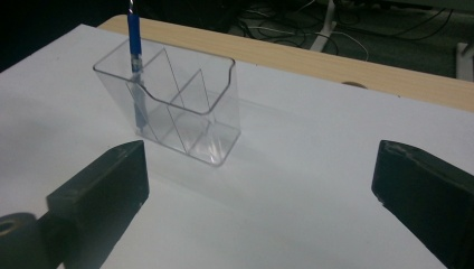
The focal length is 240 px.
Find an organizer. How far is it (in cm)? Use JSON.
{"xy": [188, 81], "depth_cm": 26.5}
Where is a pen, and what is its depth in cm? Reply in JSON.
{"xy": [132, 17], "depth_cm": 24.0}
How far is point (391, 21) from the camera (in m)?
1.608
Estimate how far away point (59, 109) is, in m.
0.347
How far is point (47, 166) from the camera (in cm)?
28.5
